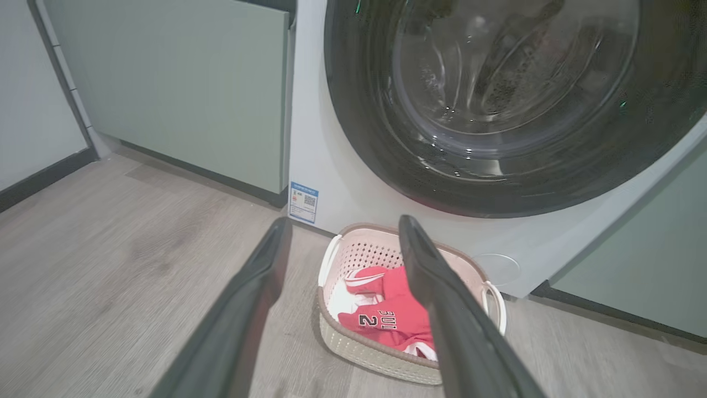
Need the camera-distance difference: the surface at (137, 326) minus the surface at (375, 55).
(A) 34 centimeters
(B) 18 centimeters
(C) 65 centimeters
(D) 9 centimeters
D
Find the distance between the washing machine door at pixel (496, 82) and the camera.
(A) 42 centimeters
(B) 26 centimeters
A
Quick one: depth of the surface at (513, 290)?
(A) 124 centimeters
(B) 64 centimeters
B
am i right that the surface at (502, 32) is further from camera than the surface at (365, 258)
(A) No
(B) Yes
A
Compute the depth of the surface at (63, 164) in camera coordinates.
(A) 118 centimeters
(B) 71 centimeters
B
